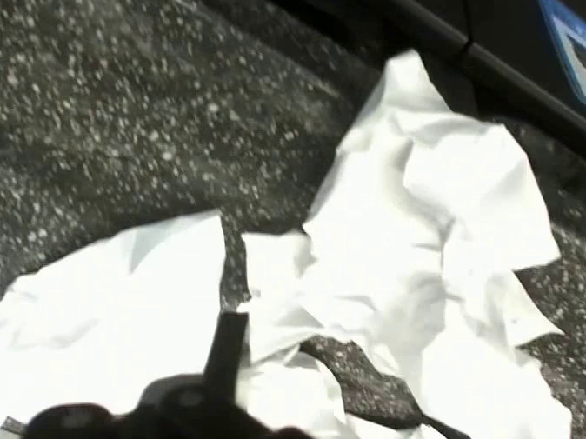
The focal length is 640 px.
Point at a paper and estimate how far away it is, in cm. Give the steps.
Pixel: (389, 279)
Edges: (248, 275), (552, 260)
Span in pixels = sqrt((552 - 248)^2 + (275 - 260)^2) = 304 px
True span: about 12.3 cm
Distance = focal length * true span / span in pixels = 640 * 12.3 / 304 = 25.9 cm
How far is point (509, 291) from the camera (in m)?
0.27
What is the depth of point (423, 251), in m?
0.24
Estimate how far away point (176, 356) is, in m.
0.33
